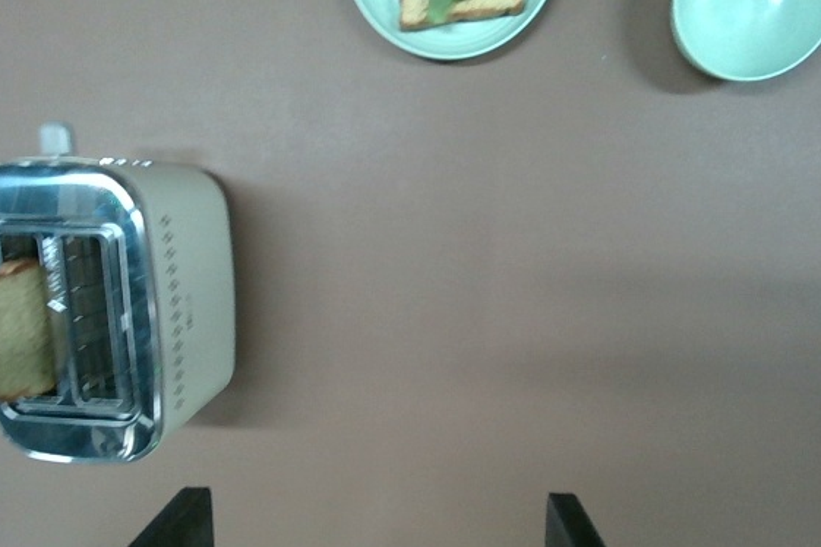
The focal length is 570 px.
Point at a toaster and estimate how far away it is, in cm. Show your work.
Pixel: (126, 236)
Edges: (98, 158), (98, 461)
Span in the image = 461 − 158 = 303 px
True span ≈ 24.9 cm
Distance from the camera = focal length × true span ÷ span in the image = 570 × 24.9 ÷ 303 = 46.8 cm
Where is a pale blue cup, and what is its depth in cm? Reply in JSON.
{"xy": [751, 10], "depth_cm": 51.3}
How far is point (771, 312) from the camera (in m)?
0.580
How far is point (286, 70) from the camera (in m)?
0.565
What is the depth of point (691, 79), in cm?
53.9
